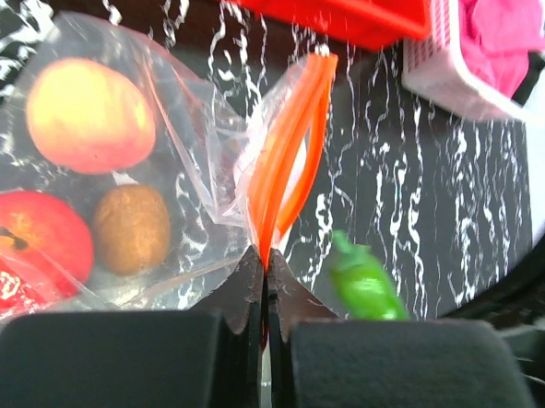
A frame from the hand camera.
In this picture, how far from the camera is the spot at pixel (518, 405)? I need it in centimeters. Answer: 2.9 centimeters
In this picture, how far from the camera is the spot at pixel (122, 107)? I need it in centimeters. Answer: 30.6 centimeters
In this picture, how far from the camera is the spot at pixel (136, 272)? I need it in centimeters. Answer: 29.5 centimeters
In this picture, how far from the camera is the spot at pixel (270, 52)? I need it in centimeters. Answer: 40.2 centimeters
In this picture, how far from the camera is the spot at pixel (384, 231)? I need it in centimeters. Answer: 47.2 centimeters
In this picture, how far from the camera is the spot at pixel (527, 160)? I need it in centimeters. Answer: 75.3 centimeters
